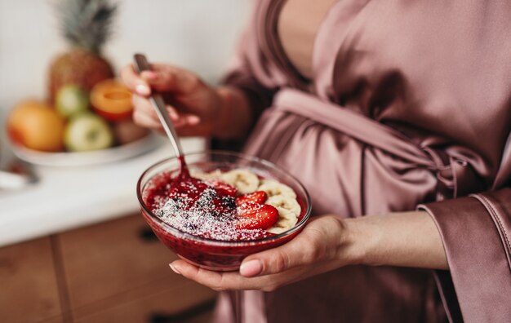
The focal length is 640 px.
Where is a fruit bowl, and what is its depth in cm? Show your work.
Pixel: (208, 245)
Endpoints: (141, 208), (309, 213)
Apparent size = √((309 - 141)² + (213 - 208)²) = 168 px
Physical size ≈ 16.6 cm
Depth = focal length × physical size / apparent size = 640 × 16.6 / 168 = 63.2 cm
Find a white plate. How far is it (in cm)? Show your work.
Pixel: (89, 155)
Endpoints: (14, 153), (161, 142)
Apparent size = √((161 - 14)² + (153 - 142)²) = 147 px
Physical size ≈ 21.8 cm
Depth = focal length × physical size / apparent size = 640 × 21.8 / 147 = 94.9 cm
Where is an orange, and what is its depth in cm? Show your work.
Pixel: (36, 126)
Endpoints: (10, 113), (62, 140)
Apparent size = √((62 - 10)² + (140 - 113)²) = 59 px
Physical size ≈ 8.7 cm
Depth = focal length × physical size / apparent size = 640 × 8.7 / 59 = 94.4 cm
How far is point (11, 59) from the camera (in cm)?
100.9
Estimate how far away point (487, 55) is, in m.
0.66
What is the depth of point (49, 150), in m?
0.95
